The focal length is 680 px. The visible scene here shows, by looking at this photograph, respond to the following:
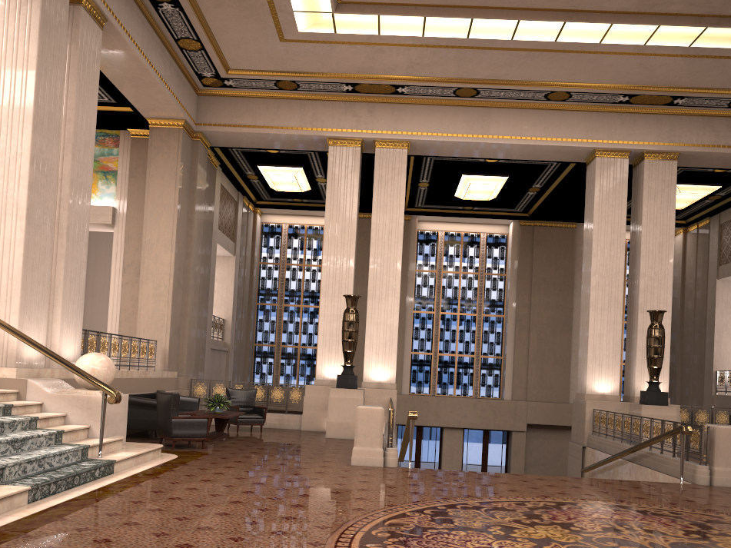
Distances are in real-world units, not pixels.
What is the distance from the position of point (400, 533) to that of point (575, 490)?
3454 millimetres

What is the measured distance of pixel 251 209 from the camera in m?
21.6

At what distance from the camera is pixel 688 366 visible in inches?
800

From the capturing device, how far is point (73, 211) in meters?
9.71

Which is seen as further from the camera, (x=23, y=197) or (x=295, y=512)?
(x=23, y=197)

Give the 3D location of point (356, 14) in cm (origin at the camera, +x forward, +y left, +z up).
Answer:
(1203, 16, 435)

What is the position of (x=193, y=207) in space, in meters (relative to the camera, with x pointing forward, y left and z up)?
(15.08, 3.76, 1.44)

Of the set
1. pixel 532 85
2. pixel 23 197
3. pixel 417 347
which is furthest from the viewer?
pixel 417 347

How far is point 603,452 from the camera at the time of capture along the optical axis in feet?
41.6

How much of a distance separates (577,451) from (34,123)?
11.6m

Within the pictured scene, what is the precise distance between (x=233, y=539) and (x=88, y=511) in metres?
1.47

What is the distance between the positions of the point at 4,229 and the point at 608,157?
11816 mm

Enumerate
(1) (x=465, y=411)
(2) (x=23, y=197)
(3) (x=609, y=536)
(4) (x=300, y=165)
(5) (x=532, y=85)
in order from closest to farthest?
(3) (x=609, y=536) → (2) (x=23, y=197) → (5) (x=532, y=85) → (4) (x=300, y=165) → (1) (x=465, y=411)

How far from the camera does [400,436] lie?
20946 mm

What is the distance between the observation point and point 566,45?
12.7 m

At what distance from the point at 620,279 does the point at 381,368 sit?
17.9ft

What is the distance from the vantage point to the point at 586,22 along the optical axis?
11880 millimetres

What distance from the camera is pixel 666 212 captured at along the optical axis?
1476 centimetres

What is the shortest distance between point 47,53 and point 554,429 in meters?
17.4

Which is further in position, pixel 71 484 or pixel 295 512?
pixel 71 484

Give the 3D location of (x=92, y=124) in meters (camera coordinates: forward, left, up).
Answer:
(10.32, 4.03, 2.18)

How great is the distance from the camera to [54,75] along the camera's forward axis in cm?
918

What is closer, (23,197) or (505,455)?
(23,197)
